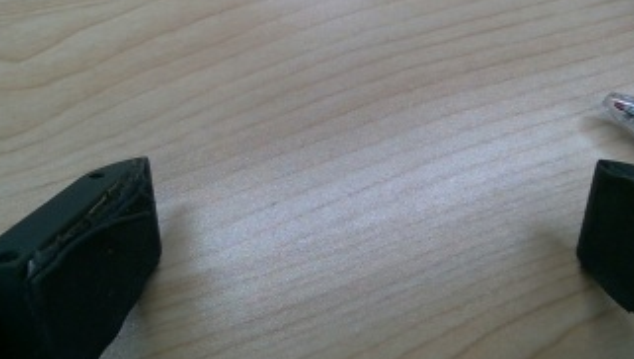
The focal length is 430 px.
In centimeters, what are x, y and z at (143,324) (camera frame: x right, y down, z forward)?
(-3.7, 3.1, 9.1)

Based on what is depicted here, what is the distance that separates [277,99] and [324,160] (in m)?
0.022

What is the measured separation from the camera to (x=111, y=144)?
0.108 metres

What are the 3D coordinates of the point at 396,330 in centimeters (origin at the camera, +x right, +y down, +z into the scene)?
(1.6, 3.1, 9.0)

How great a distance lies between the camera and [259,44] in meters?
0.119

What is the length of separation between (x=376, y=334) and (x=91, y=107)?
0.296ft

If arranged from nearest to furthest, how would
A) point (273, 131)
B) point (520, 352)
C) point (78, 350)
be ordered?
1. point (78, 350)
2. point (520, 352)
3. point (273, 131)

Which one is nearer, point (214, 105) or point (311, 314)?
point (311, 314)

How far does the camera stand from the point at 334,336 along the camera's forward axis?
9.0 centimetres

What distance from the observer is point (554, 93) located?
11.0 centimetres

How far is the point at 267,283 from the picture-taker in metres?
0.094

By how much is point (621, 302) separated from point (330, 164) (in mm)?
64

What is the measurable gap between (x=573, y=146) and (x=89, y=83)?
12.6 cm

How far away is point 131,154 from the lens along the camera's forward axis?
0.107 m

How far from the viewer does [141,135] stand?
10.9cm

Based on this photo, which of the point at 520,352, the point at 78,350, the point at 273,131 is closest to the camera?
the point at 78,350

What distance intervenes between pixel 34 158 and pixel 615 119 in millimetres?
144

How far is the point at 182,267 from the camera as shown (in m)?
0.096

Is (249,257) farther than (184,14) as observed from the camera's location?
No

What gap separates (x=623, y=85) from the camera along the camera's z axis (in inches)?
4.37

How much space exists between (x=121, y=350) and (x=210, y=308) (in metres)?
0.019

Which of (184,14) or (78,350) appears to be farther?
(184,14)

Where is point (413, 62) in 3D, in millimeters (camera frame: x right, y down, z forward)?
(26, -32, 115)
